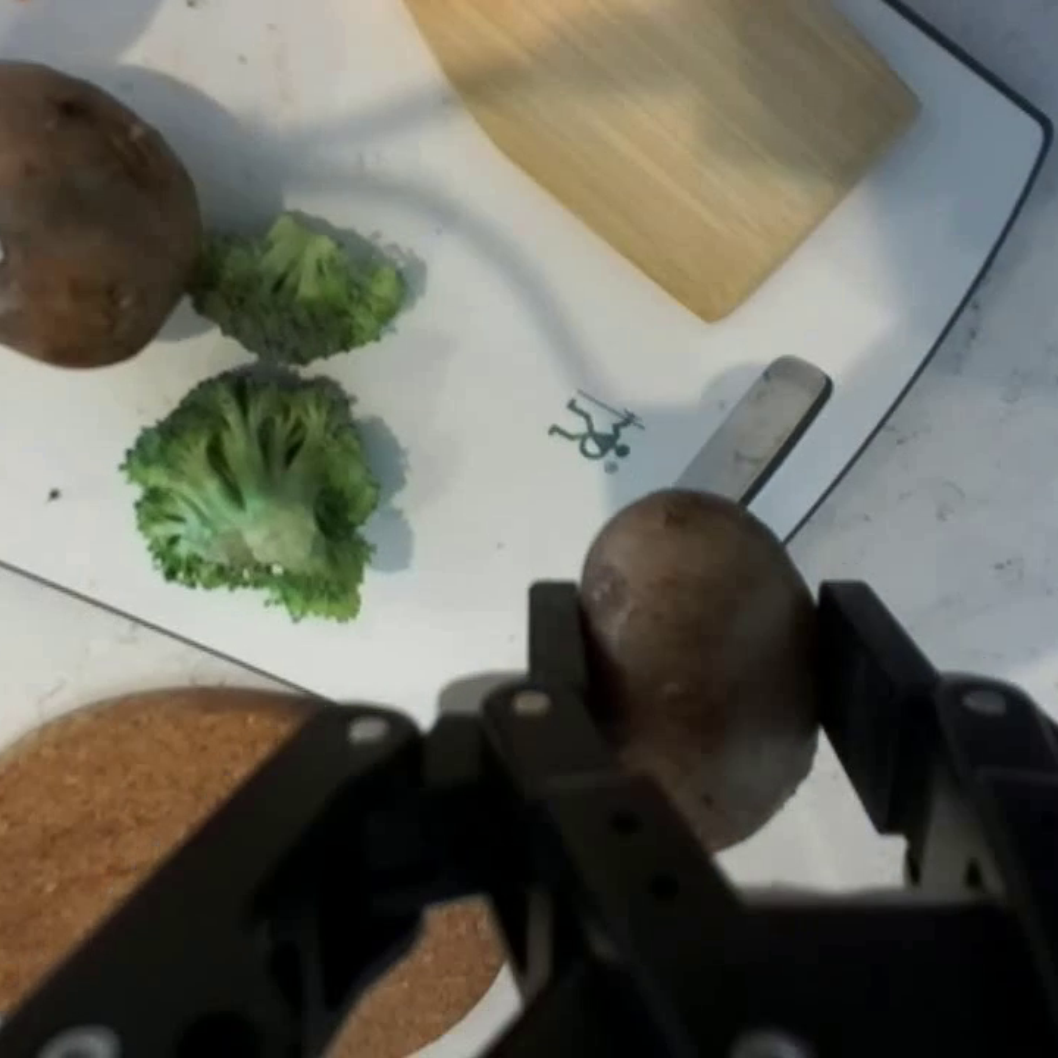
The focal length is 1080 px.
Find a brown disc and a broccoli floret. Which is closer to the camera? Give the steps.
Brown disc: pixel (91, 838), depth ≈ 31.8 cm
Broccoli floret: pixel (257, 491), depth ≈ 22.2 cm
Depths: 22.2 < 31.8
Answer: broccoli floret
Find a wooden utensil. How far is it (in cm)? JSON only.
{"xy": [682, 147], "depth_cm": 21.8}
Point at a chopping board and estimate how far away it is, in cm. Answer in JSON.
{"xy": [475, 501], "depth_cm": 26.7}
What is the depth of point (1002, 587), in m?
0.305
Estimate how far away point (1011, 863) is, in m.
0.091
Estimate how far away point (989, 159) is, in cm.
23.2
